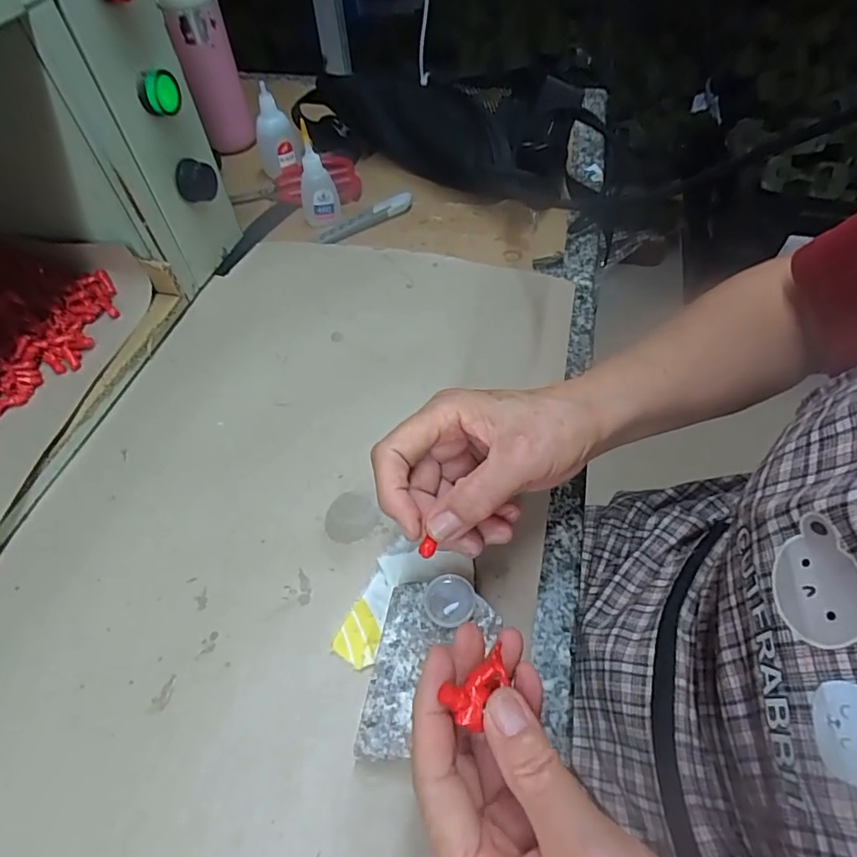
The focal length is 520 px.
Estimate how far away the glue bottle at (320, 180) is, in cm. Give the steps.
Edge pixels: (302, 119), (317, 227)
True span ≈ 10.0 cm
Apparent span = sqrt((317 - 302)^2 + (227 - 119)^2) = 109 px
Distance from the camera = focal length * true span / apparent span = 520 * 10.0 / 109 = 47.7 cm
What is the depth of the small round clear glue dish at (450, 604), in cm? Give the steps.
Edge pixels: (450, 573), (450, 628)
True span ≈ 2.9 cm
Apparent span = 628 - 573 = 55 px
Distance from the camera = focal length * true span / apparent span = 520 * 2.9 / 55 = 27.4 cm
